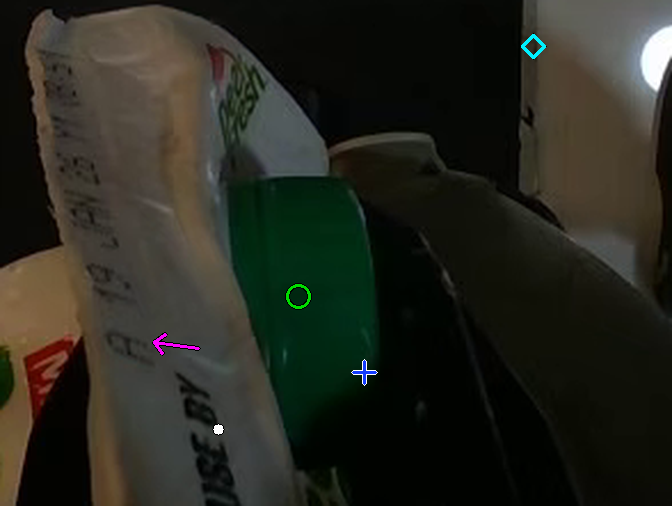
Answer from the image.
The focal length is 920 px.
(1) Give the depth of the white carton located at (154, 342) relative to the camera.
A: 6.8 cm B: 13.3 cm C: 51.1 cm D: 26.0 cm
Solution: A
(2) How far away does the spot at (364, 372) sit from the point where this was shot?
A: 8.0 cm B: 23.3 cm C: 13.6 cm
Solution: A
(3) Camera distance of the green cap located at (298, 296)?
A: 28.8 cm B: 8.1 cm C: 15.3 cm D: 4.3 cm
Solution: B
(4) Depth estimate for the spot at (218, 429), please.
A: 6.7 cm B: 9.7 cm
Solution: A
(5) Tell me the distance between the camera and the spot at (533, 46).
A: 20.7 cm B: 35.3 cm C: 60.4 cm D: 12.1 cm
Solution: C
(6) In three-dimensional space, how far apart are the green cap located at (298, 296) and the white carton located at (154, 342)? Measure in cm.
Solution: 1.7 cm
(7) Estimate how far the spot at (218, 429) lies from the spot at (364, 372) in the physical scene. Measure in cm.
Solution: 1.7 cm
